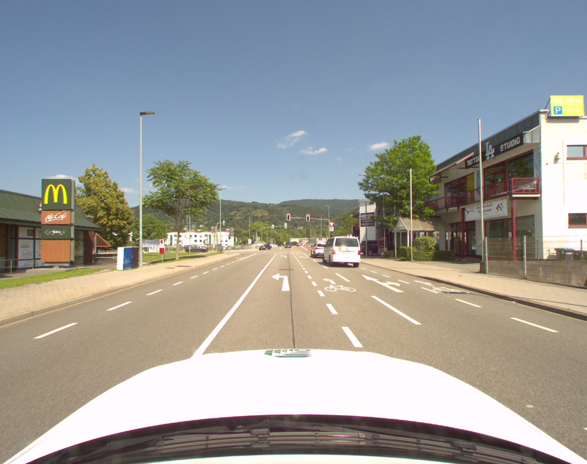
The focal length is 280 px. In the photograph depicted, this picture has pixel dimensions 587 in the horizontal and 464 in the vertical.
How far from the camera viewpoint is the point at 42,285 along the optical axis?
9.22 meters

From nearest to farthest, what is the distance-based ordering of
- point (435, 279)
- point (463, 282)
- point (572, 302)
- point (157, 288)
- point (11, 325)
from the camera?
point (11, 325) < point (572, 302) < point (157, 288) < point (463, 282) < point (435, 279)

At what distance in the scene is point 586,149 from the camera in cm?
1753

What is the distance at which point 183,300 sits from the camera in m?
7.55

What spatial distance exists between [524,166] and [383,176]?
403 inches

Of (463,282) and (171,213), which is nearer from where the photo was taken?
(463,282)

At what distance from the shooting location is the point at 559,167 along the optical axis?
17.3 meters

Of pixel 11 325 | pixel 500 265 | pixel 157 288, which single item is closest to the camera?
pixel 11 325

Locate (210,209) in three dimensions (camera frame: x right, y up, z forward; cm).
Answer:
(-777, 203, 2618)

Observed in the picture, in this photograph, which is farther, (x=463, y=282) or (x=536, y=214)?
(x=536, y=214)

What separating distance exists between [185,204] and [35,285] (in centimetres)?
1611

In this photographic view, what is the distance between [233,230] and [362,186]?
17.4 meters

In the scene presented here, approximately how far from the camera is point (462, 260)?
2163 cm

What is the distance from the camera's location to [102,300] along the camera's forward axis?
7782 mm

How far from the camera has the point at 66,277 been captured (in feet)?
36.2

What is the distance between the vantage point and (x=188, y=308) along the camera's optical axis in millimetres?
6629

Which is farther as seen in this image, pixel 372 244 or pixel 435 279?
pixel 372 244

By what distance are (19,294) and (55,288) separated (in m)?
1.20

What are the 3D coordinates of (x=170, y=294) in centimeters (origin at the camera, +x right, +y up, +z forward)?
(-370, -187, 837)

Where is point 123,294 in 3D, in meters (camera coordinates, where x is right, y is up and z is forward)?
(-5.30, -1.92, 8.60)

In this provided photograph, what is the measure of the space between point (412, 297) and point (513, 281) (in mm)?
5277

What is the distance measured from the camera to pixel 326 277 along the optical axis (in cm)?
1231

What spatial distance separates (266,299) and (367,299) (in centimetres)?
266
